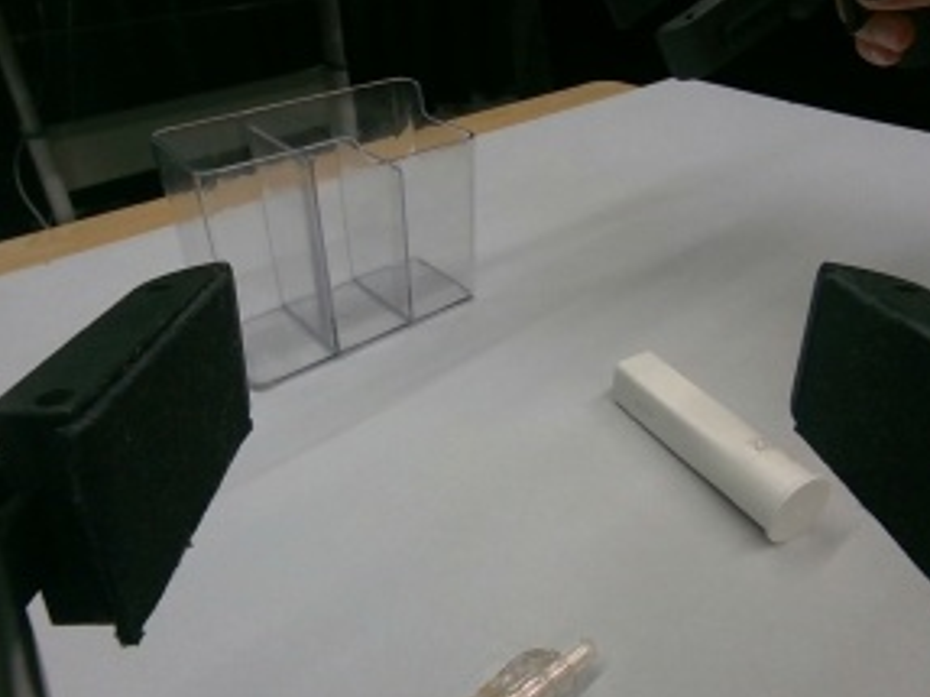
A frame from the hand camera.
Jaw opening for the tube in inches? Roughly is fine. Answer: 1in.
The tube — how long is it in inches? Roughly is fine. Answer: 4in.
